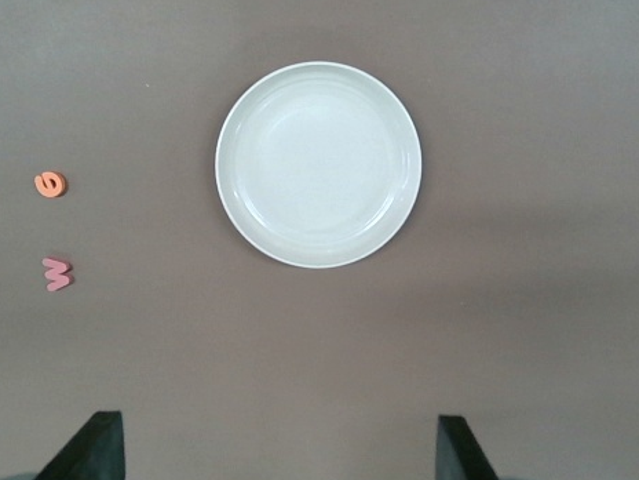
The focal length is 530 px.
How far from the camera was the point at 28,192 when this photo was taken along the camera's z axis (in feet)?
1.752

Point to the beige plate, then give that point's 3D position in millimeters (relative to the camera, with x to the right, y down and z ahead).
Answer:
[320, 166], at (1, -73, 531)

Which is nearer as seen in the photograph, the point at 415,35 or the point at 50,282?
the point at 415,35

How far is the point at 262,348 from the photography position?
585mm

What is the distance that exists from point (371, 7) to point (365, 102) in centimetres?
8.8

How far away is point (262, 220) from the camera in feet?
1.768

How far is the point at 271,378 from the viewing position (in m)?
0.595

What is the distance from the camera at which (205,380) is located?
0.593 metres

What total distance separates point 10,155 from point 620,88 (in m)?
0.610

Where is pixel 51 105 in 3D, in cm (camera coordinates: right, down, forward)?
(-26.0, -13.1, 51.3)

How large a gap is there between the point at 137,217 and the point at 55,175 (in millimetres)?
87

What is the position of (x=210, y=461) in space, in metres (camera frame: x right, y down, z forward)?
(-0.127, 0.257, 0.620)

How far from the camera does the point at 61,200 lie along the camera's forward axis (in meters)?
0.537

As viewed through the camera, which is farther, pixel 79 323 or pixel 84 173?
pixel 79 323

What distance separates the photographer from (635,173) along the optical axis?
0.546 meters

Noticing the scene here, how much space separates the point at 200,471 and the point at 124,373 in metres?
0.148

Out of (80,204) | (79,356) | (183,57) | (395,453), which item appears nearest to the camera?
(183,57)

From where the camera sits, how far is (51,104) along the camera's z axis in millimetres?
513
